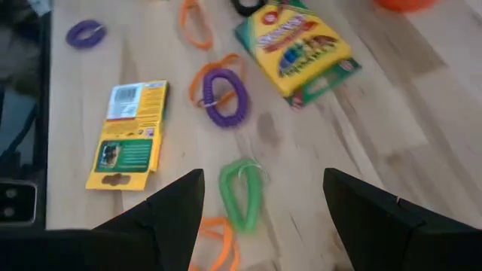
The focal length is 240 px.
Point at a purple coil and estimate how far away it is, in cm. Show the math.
Position in the image: (89, 25)
Edge pixels: (73, 46), (98, 22)
Size in pixels = sqrt((98 - 73)^2 + (46 - 22)^2) = 35 px
True size ≈ 4.8 cm
Distance from the camera = focal length * true size / size in pixels = 240 * 4.8 / 35 = 32.9 cm
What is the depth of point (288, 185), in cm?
19.9
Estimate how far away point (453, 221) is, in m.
0.06
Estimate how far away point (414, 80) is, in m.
0.20
